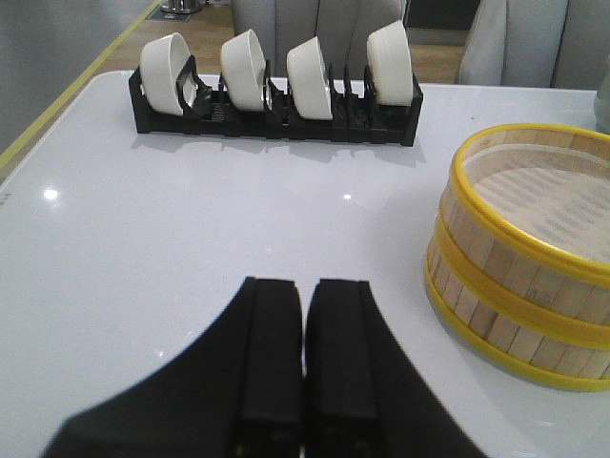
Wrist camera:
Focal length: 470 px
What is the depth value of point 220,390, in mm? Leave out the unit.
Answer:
75
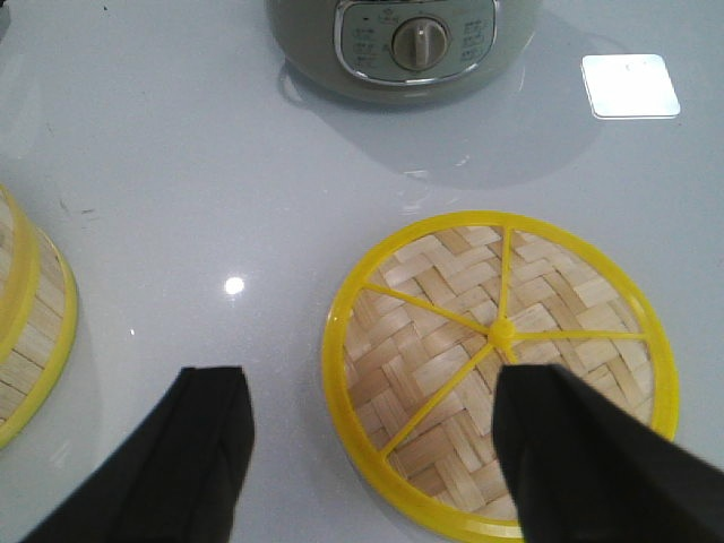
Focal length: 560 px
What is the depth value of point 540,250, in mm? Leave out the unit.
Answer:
386
